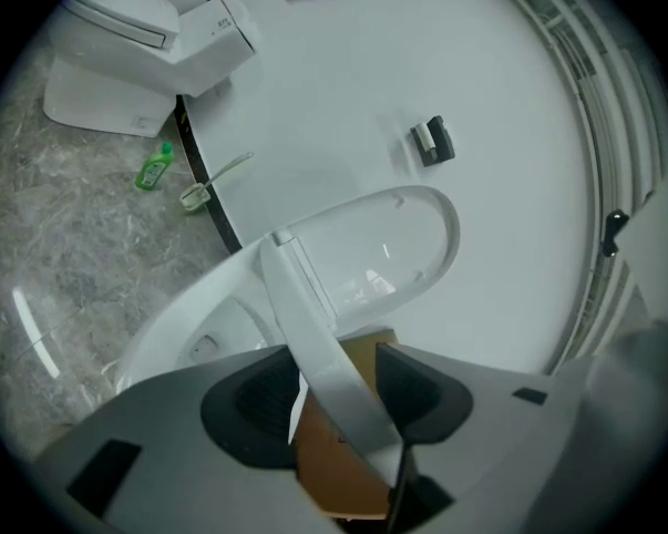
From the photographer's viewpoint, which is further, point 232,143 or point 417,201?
point 232,143

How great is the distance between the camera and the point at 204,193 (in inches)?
23.21

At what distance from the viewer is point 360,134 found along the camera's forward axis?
0.552 m

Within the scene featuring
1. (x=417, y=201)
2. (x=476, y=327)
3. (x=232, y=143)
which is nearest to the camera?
(x=417, y=201)

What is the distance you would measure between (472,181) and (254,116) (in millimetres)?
993

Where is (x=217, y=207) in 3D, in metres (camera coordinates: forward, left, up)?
(0.700, 0.569, 0.288)

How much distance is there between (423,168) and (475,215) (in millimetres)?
328

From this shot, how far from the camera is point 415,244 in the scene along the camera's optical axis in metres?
0.497

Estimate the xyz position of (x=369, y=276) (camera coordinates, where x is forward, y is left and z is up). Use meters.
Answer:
(0.523, -0.112, -0.030)

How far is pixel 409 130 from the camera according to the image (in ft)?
1.711

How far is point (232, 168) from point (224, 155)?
8.4cm

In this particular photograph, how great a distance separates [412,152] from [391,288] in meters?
0.546

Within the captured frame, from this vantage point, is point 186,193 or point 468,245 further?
point 468,245

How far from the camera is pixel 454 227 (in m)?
0.467

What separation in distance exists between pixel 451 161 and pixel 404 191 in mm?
386

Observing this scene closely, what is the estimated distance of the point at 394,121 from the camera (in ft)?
1.689

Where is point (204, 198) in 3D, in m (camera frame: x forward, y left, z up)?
(0.599, 0.568, 0.297)

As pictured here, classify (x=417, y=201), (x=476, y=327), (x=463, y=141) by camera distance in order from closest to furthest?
1. (x=417, y=201)
2. (x=463, y=141)
3. (x=476, y=327)

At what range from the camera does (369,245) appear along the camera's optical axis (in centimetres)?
48.9

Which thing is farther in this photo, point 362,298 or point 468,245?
point 468,245

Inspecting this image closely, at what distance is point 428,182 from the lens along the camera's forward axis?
23.24 inches

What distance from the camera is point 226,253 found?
30.10 inches

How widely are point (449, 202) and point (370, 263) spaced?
12.24 inches
